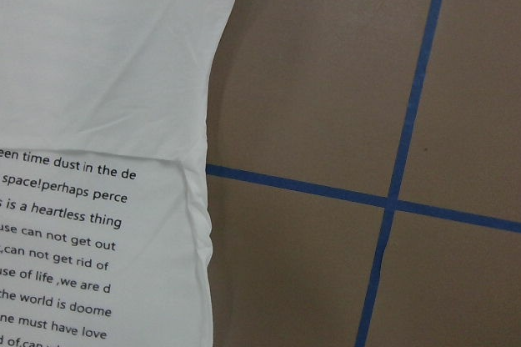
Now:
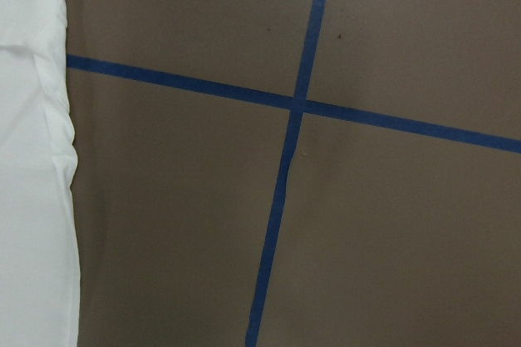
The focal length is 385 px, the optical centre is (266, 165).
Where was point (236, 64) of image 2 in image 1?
[341, 172]
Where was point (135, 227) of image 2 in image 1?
[258, 302]
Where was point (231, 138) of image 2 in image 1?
[336, 231]
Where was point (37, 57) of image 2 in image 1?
[187, 171]
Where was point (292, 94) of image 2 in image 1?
[386, 195]
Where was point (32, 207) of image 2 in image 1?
[176, 287]
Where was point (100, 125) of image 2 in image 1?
[231, 221]
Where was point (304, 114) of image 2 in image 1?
[396, 211]
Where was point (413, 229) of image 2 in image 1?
[483, 304]
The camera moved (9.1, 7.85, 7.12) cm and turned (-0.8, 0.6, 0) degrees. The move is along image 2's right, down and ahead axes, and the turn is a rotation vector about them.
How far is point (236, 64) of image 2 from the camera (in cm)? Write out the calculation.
Same point in image 1: (341, 172)
Lens distortion: small
With the camera's turn undone = (341, 172) rotated by (0.8, -0.6, 0) degrees = (337, 167)
Disparity in y = 167 − 64 = 103 px
Pixels from centre = 167 − 165 = 2 px
Depth = (focal length × move down − pixels from centre × move ahead) / disparity = (385 × 7.85 − 2 × 7.12) / 103 = (3022.25 − 14.24) / 103 = 3008.01 / 103 = 29.2 cm
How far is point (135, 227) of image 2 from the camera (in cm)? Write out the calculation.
Same point in image 1: (258, 302)
Lens distortion: small
With the camera's turn undone = (258, 302) rotated by (0.8, -0.6, 0) degrees = (254, 296)
Disparity in x = 254 − 135 = 119 px
Pixels from centre = 254 − 266 = -12 px
Depth = (focal length × move right − pixels from centre × move ahead) / disparity = (385 × 9.1 − (-12) × 7.12) / 119 = (3503.5 − (-85.44)) / 119 = 3588.94 / 119 = 30.2 cm
